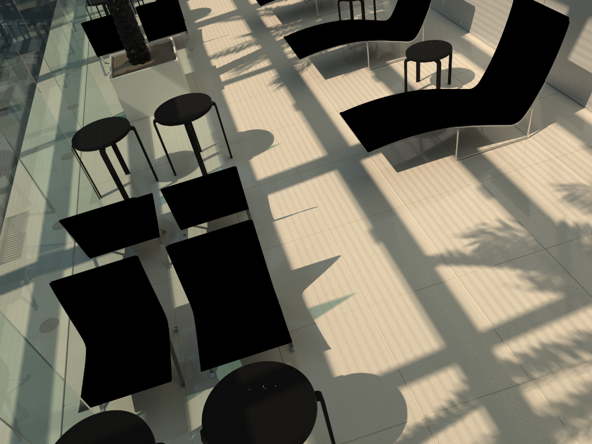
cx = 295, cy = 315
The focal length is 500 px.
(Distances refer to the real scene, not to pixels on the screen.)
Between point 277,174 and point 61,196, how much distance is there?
2.35 m

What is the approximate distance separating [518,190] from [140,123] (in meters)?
5.38

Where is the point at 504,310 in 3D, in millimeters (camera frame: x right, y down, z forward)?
(1663, -40, 4022)

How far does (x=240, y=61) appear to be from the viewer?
27.2 ft

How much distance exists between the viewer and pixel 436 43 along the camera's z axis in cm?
625

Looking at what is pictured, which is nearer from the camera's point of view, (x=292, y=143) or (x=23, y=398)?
(x=23, y=398)

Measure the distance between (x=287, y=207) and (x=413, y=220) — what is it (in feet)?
4.47

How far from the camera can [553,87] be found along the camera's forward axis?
606cm

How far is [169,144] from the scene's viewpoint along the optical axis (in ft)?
22.5

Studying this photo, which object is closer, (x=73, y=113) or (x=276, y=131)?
(x=276, y=131)

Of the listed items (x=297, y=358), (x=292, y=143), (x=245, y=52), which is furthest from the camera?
(x=245, y=52)

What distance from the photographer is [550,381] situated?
11.6ft

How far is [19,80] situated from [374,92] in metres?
4.30

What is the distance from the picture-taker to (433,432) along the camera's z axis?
11.3 ft

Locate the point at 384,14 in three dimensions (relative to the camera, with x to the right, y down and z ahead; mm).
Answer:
(1492, -5106, 8532)

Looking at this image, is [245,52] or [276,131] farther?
[245,52]

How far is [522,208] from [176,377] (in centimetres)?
353

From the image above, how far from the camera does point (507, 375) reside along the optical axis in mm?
3639

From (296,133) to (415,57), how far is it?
1681 mm

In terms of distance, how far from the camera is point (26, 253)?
4.43m

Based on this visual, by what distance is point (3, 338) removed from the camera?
2.82 m

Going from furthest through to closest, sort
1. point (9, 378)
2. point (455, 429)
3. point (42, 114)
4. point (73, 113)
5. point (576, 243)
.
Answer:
point (73, 113), point (42, 114), point (576, 243), point (455, 429), point (9, 378)

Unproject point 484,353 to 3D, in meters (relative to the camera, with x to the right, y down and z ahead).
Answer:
(1.42, 0.28, 3.79)
